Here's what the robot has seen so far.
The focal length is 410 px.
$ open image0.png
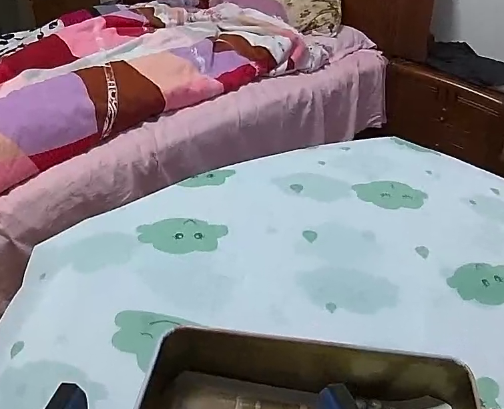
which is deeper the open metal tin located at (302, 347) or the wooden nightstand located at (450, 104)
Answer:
the wooden nightstand
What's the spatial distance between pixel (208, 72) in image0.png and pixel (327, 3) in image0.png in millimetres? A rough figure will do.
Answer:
839 mm
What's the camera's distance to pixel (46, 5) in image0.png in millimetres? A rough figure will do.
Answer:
2674 mm
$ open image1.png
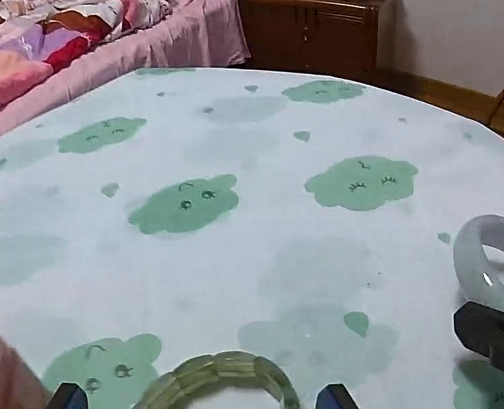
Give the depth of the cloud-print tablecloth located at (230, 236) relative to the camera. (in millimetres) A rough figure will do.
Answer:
216 mm
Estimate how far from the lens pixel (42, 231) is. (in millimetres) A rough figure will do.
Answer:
230 mm
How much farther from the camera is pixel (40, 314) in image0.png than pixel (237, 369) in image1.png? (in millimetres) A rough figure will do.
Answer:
81 mm
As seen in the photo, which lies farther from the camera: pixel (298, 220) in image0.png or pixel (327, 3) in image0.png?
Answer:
pixel (327, 3) in image0.png
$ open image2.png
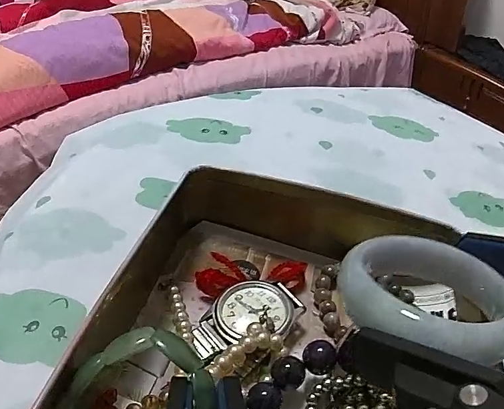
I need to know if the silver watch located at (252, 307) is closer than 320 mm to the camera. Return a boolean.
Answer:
true
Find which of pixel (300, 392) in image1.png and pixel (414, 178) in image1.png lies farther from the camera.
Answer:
pixel (414, 178) in image1.png
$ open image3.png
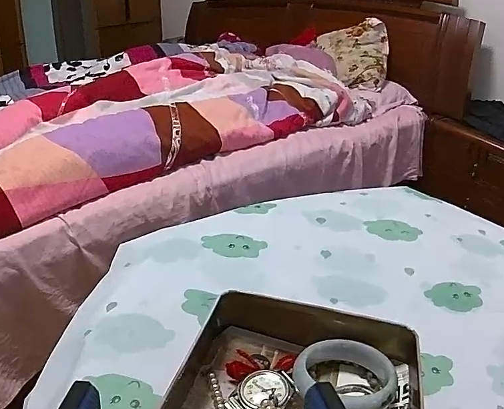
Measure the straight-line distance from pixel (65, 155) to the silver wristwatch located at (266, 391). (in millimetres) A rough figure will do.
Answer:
746 mm
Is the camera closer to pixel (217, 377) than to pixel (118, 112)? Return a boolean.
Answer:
true
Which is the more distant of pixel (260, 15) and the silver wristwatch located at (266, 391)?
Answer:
pixel (260, 15)
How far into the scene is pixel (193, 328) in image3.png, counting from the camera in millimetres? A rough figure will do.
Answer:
315 mm
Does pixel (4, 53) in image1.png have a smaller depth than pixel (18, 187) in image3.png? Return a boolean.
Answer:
false
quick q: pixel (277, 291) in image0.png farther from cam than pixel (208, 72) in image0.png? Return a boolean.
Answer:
false
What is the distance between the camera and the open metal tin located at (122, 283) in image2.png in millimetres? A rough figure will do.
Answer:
142 mm
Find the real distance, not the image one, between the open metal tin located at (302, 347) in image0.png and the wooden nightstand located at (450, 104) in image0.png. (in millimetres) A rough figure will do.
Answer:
1523 mm
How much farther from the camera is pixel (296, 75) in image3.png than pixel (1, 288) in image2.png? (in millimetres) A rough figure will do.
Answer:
1359 mm
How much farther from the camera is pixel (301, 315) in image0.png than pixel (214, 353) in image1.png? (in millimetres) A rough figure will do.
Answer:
83 mm
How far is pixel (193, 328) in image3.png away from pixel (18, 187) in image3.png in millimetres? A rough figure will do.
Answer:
623 mm
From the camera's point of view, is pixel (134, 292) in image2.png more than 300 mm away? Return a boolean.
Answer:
false
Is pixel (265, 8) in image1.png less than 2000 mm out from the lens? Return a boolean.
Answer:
true
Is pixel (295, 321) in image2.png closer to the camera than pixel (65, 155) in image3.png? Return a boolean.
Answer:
true
